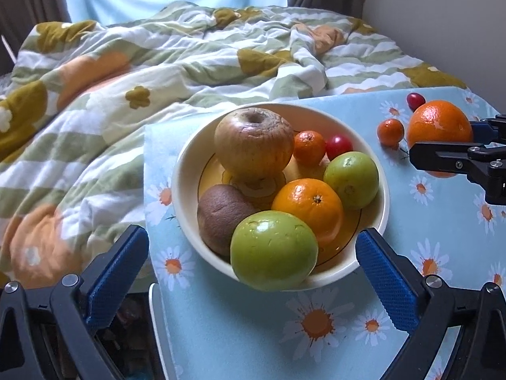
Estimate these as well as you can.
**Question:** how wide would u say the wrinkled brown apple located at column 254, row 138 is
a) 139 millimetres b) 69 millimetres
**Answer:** b

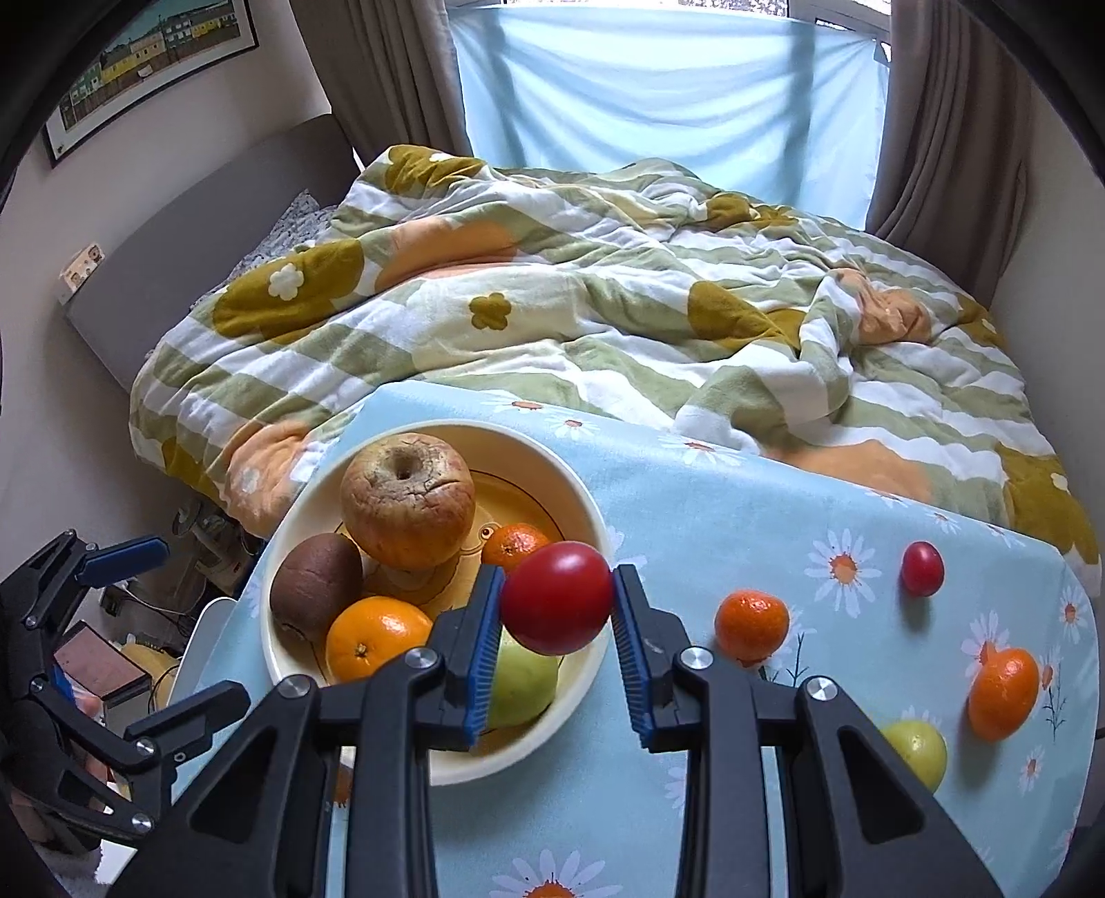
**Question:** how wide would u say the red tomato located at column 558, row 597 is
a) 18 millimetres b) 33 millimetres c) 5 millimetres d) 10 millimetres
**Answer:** b

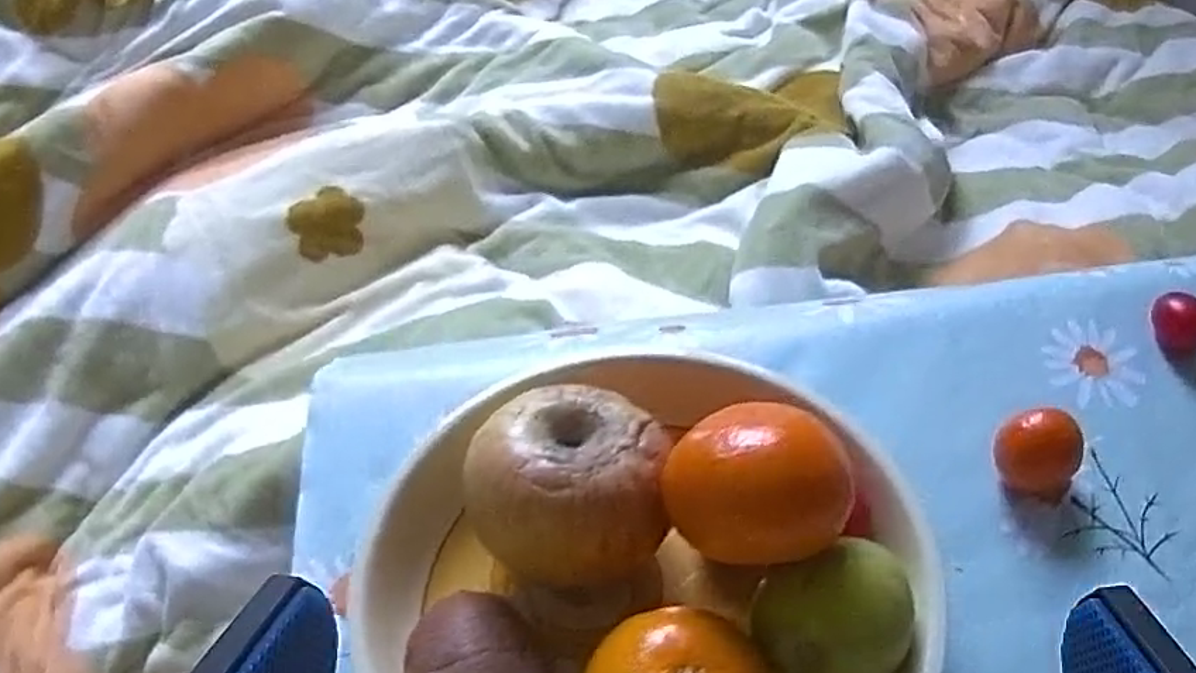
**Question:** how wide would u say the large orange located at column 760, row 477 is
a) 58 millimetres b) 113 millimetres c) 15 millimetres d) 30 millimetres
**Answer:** a

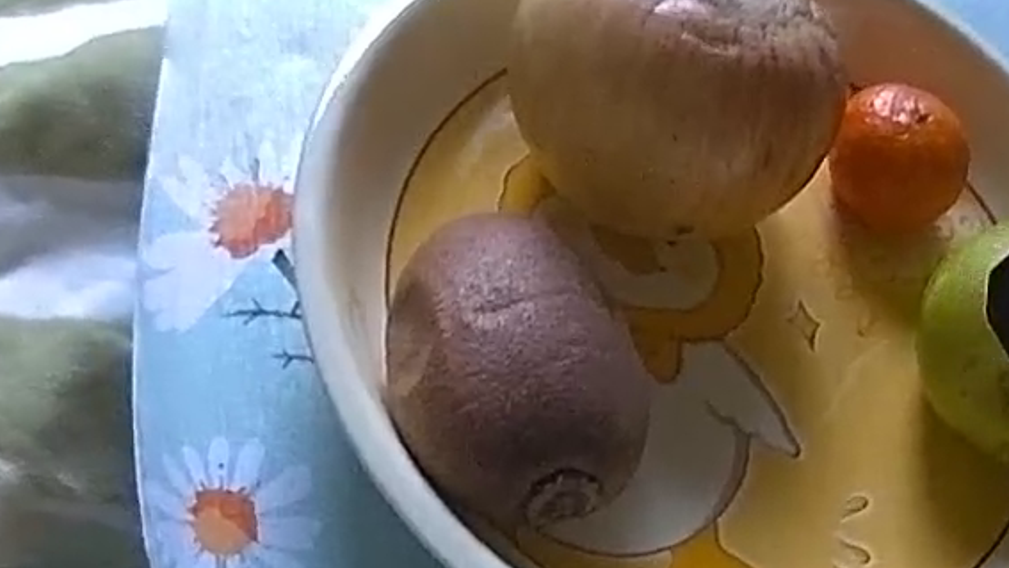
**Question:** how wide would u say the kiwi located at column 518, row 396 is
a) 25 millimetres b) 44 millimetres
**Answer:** b

